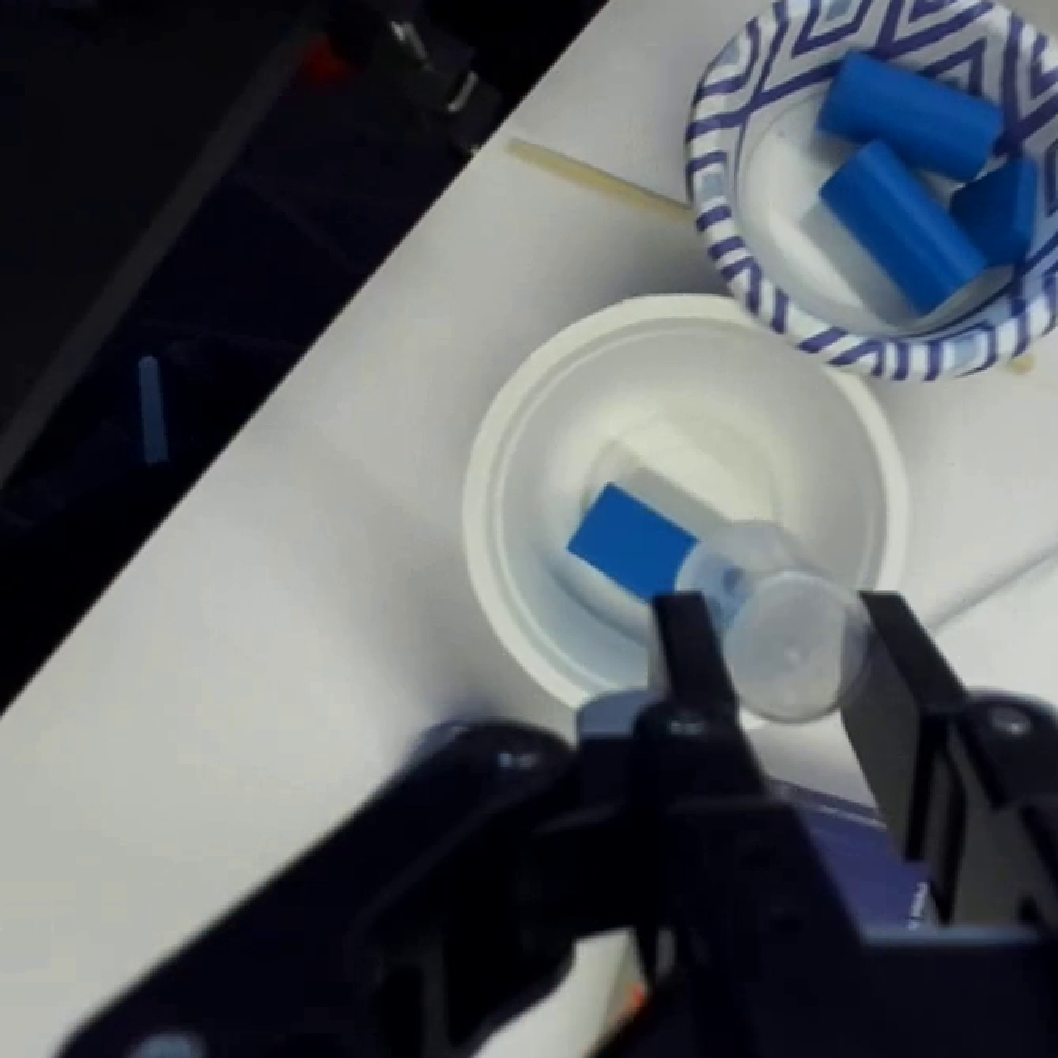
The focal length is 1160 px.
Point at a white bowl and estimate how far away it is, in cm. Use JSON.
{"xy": [535, 478], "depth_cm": 45.9}
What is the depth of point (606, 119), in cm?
46.3
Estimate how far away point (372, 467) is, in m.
0.48
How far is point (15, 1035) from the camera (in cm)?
50.7
